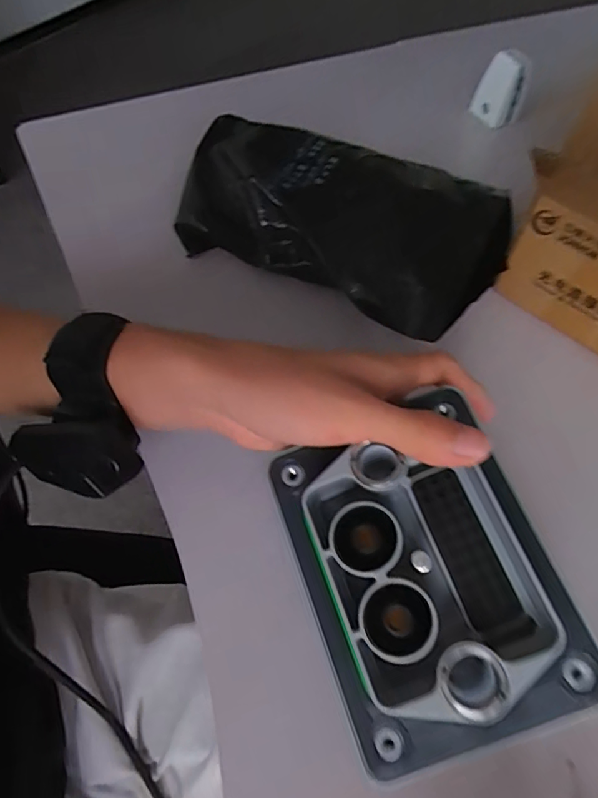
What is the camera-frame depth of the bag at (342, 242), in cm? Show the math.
Edge pixels: (188, 171), (500, 274)
Real size across the view ≈ 25.0 cm
Size in the image = sqrt((500 - 188)^2 + (274 - 171)^2) = 329 px
Focal length ≈ 490 px
Distance = focal length * real size / size in the image = 490 * 25.0 / 329 = 37.2 cm
